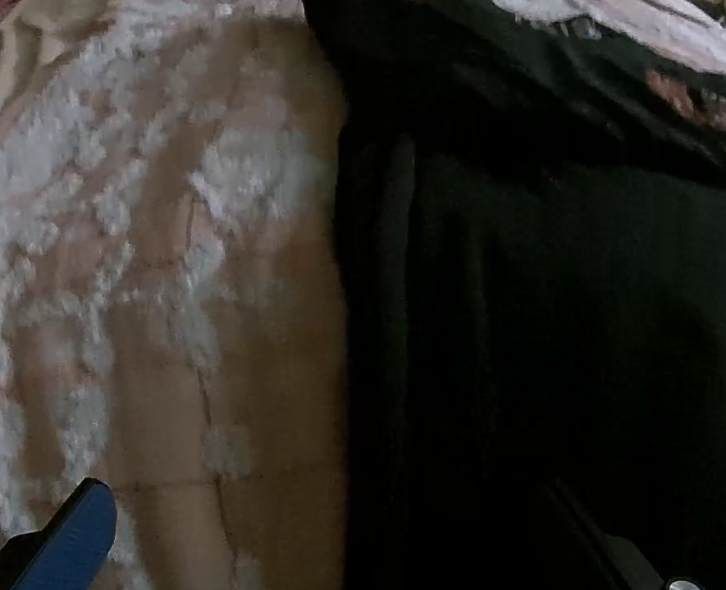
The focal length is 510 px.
**Would the surface at (398,262) be more than 300 millimeters from the camera in this shot? True or false?**
False

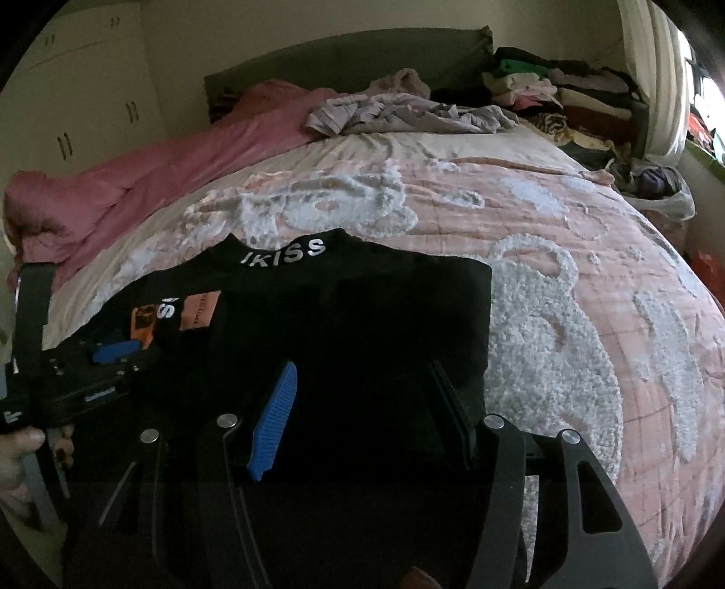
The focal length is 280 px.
**Would the surface at (335,323) be more than 110 millimeters from the camera in this shot? True or false?**
True

